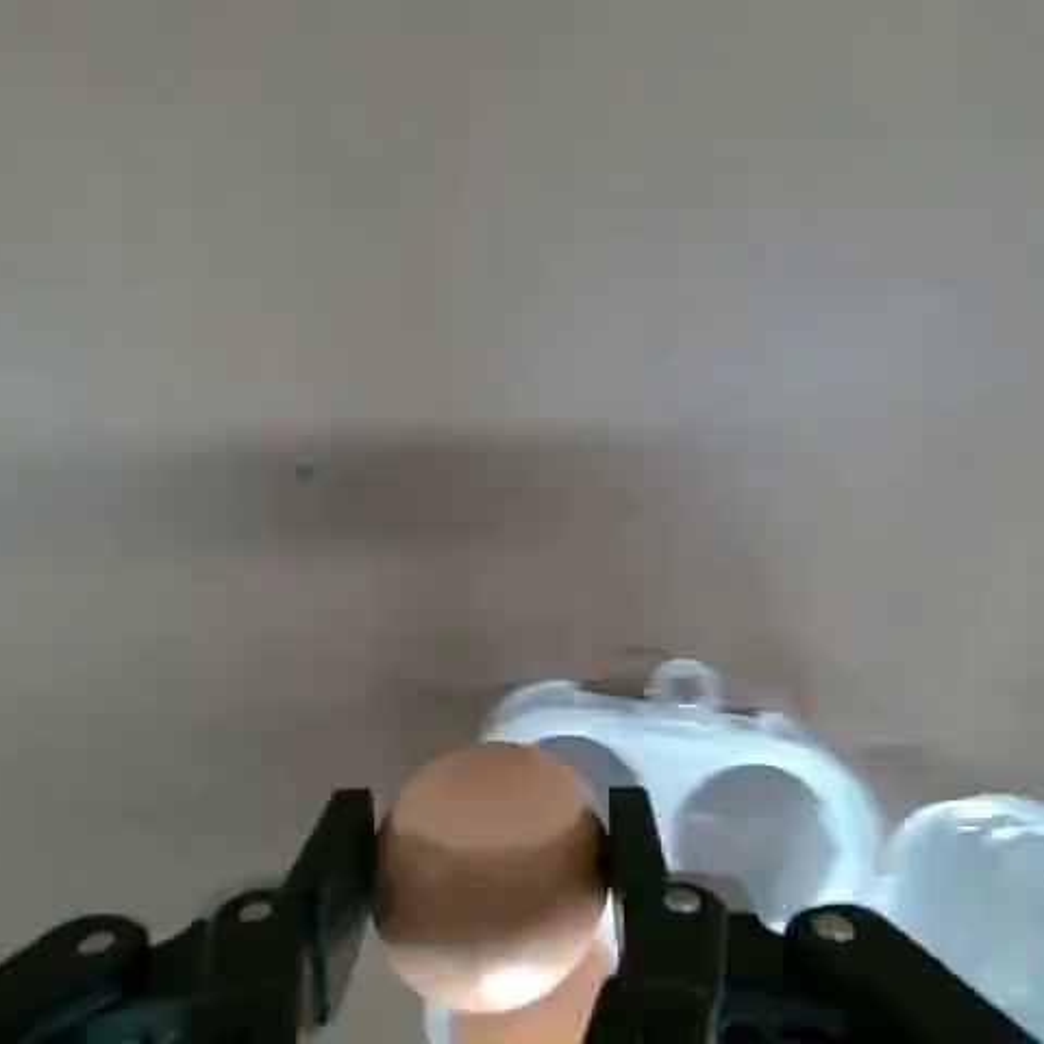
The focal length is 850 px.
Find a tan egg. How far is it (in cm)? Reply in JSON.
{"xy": [488, 879], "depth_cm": 13.9}
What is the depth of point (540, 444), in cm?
22.6
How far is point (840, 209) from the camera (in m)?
0.215
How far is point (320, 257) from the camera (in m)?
0.225
